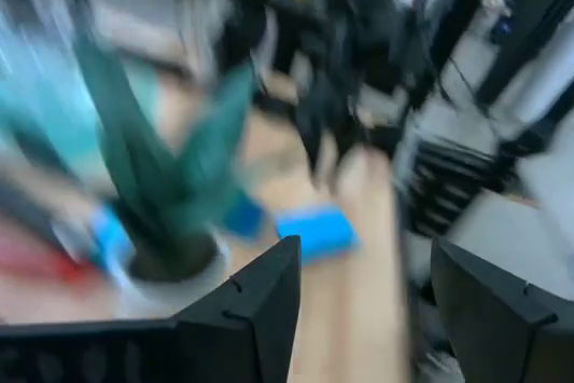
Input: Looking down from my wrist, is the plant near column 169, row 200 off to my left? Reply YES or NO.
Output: YES
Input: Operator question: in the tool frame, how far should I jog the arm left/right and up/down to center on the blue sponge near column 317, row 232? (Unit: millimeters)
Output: It's 42 mm to the left and 168 mm down in the gripper's frame.
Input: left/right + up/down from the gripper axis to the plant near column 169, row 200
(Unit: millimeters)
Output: The alignment correction needed for the plant near column 169, row 200 in the tool frame is 138 mm to the left and 39 mm down.
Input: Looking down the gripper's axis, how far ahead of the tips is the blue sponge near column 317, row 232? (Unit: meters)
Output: The blue sponge near column 317, row 232 is 0.350 m ahead.
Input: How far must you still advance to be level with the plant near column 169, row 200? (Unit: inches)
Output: Roughly 5.8 in.
